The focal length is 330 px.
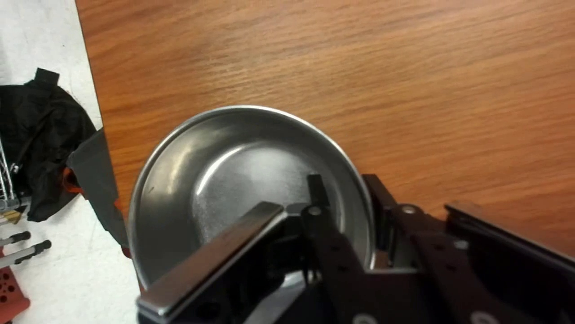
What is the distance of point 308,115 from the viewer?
0.210 meters

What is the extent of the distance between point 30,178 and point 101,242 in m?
0.284

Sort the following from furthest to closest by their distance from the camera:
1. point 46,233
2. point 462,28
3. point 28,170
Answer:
1. point 46,233
2. point 28,170
3. point 462,28

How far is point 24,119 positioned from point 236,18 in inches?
43.18

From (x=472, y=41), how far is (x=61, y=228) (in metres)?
1.268

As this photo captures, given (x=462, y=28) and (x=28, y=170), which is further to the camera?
(x=28, y=170)

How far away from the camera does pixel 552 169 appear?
0.191m

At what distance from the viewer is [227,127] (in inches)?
7.18

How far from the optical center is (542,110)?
19.0cm

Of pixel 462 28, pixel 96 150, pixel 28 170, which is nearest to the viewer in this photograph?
pixel 462 28

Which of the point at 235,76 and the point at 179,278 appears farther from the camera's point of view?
the point at 235,76

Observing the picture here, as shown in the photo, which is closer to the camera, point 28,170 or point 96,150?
point 96,150

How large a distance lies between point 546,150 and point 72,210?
4.069 feet

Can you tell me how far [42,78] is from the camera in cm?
105.1

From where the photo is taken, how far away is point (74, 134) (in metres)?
1.015

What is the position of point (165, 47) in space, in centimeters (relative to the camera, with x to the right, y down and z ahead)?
(-8.2, -7.7, 21.9)

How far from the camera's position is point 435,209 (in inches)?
7.92

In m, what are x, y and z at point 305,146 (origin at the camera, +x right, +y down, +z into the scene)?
(0.009, -0.009, 0.186)

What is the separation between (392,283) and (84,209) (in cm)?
120.4

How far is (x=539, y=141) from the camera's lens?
191 millimetres

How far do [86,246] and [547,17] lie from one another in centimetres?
125.1

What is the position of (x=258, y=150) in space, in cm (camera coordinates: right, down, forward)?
(-1.8, -0.7, 19.4)

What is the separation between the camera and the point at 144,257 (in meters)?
0.168
